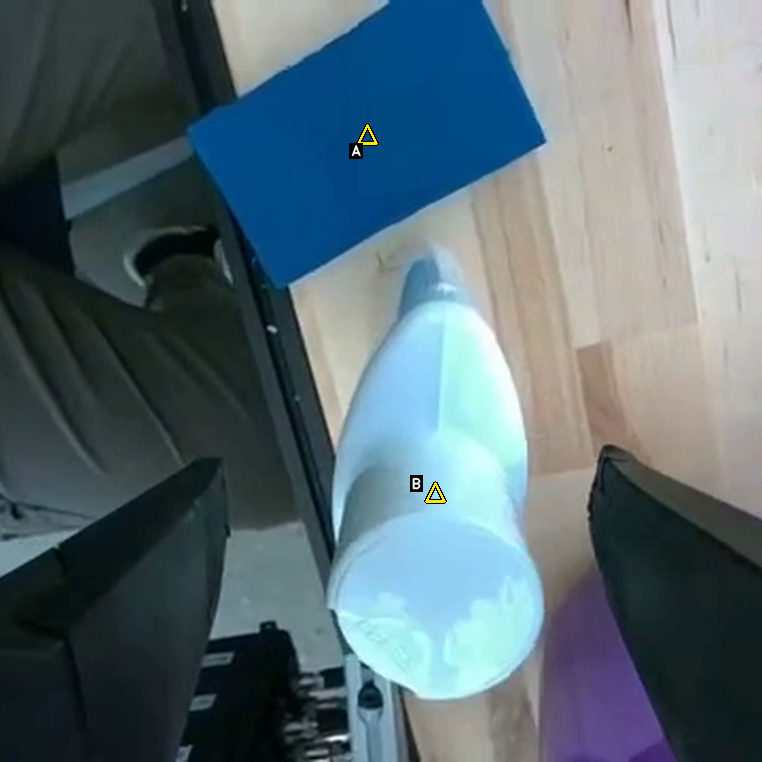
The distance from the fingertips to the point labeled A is six inches.
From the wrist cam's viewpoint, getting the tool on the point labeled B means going up.
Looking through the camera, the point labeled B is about four inches away.
